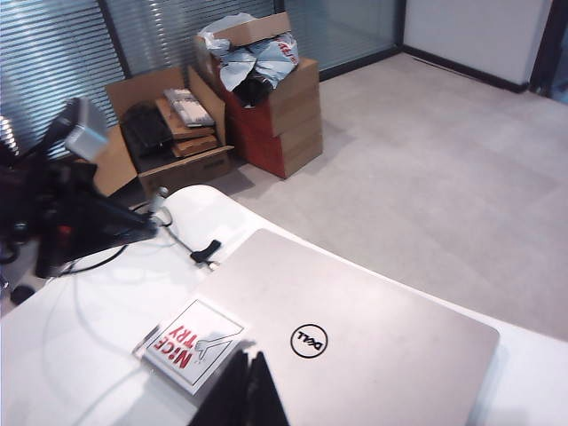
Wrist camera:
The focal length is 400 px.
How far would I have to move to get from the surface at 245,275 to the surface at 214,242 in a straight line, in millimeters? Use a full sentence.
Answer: The real-world distance between the surface at 245,275 and the surface at 214,242 is approximately 97mm.
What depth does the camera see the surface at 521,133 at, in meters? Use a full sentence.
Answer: The range from the camera to the surface at 521,133 is 1.927m.
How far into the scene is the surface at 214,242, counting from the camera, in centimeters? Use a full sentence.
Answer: Relative to the camera, the surface at 214,242 sits at a depth of 58.2cm.
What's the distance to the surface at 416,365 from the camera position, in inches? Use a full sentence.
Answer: The camera sees the surface at 416,365 at a depth of 15.6in.
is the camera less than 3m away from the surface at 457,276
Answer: Yep
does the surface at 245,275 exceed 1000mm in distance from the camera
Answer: Nope
